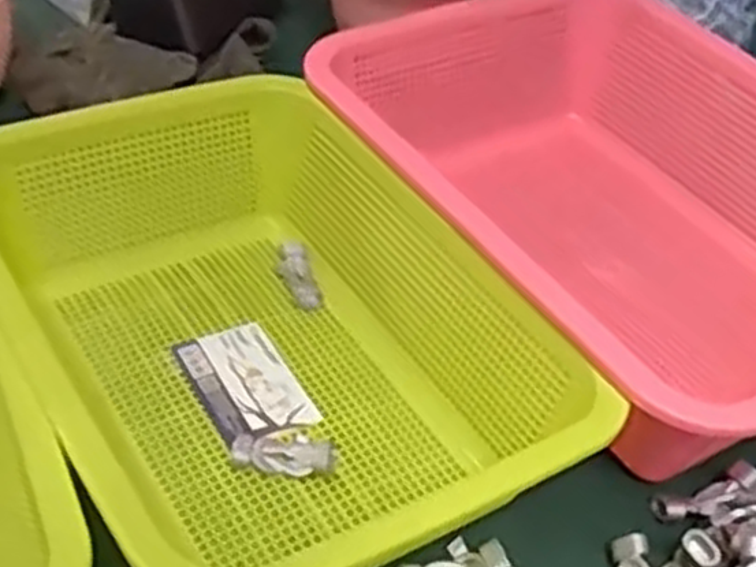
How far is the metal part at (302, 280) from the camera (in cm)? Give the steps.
Opposite edges: (285, 240), (309, 311)
Real size ≈ 3.8 cm
Size in the image = √((309 − 285)² + (311 − 240)²) = 75 px
Focal length ≈ 990 px
Depth = focal length × real size ÷ size in the image = 990 × 3.8 ÷ 75 = 50.2 cm
